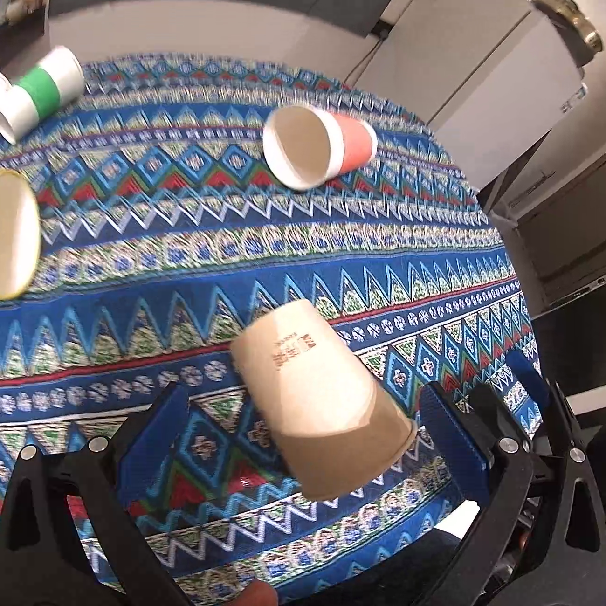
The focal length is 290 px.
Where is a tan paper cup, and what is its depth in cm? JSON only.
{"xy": [321, 405], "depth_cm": 11.1}
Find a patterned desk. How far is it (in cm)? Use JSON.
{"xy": [209, 260], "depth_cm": 17.9}
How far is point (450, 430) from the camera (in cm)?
8.3
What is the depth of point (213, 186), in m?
0.202
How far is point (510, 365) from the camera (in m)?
0.195
